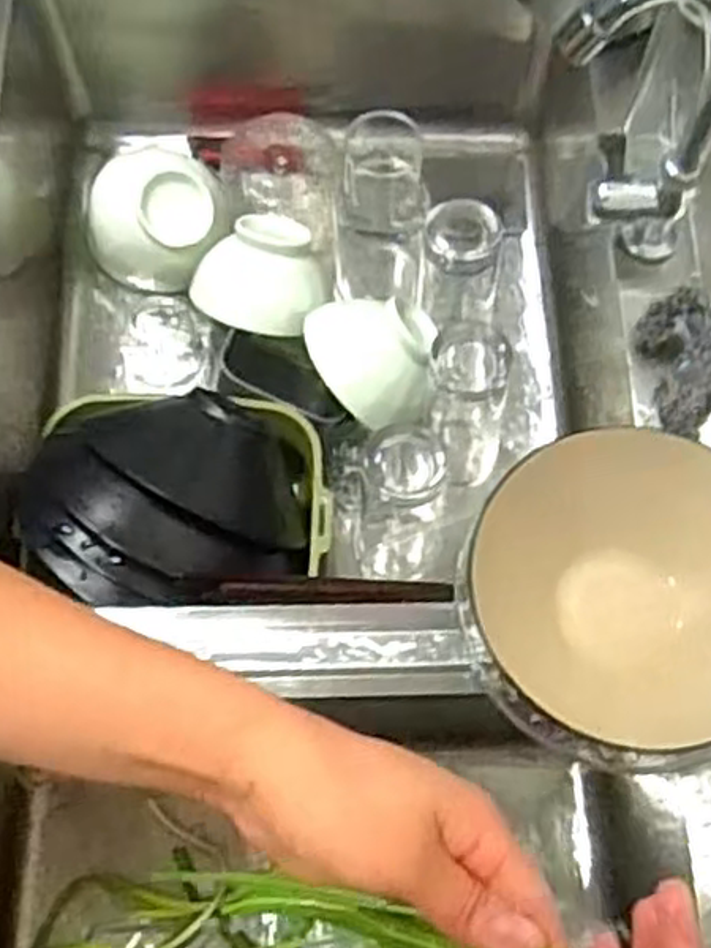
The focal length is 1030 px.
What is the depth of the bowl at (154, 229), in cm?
81.8
